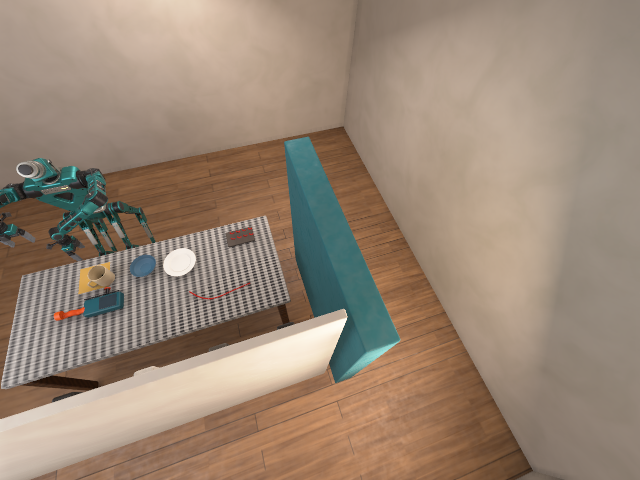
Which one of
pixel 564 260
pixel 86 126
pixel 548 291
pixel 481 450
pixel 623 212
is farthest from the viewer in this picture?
pixel 86 126

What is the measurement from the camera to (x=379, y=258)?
115.02 inches

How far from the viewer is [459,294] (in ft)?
7.832

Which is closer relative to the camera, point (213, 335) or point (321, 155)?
point (213, 335)

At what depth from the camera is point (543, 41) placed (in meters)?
1.292

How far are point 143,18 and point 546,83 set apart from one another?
2869 mm

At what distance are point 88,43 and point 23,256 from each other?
208.3 centimetres

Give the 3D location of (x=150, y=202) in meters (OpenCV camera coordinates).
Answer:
(-1.872, -0.414, 3.188)

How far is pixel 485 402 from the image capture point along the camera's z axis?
7.546 feet

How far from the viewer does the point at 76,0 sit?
2127mm

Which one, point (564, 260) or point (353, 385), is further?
point (353, 385)

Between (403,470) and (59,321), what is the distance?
2.525 metres

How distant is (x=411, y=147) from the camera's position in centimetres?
249.9

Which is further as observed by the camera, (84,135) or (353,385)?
(84,135)

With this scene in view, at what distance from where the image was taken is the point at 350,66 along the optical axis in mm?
3230

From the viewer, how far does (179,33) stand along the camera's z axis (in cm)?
248.9

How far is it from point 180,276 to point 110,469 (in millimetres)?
1446

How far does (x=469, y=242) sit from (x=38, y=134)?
4.020 m

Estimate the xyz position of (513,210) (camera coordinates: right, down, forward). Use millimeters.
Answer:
(1122, -171, 1674)

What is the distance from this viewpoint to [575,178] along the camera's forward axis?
1313 mm

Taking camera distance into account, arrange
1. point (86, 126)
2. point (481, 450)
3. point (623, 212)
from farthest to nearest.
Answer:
point (86, 126)
point (481, 450)
point (623, 212)

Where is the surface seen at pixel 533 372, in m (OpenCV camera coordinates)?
(1.365, 0.847, 1.846)

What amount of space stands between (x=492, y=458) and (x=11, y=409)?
3.614 m
